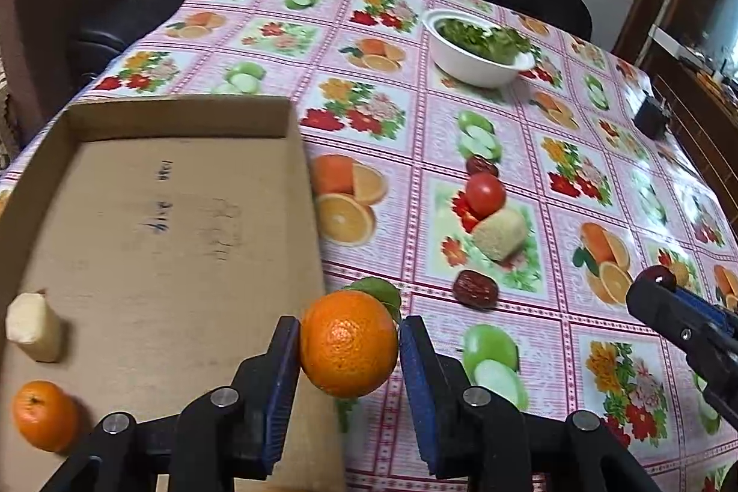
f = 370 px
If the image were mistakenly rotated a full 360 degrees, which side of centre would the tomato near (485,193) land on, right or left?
Right
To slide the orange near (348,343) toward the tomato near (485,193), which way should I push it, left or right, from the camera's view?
Right
